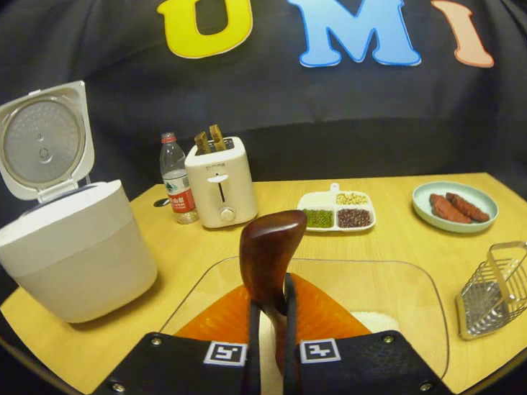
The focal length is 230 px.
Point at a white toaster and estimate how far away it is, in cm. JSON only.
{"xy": [219, 168], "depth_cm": 42.9}
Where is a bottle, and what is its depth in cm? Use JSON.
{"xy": [171, 152], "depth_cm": 46.3}
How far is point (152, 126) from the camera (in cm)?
69.8
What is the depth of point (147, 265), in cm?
28.0
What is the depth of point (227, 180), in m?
0.438
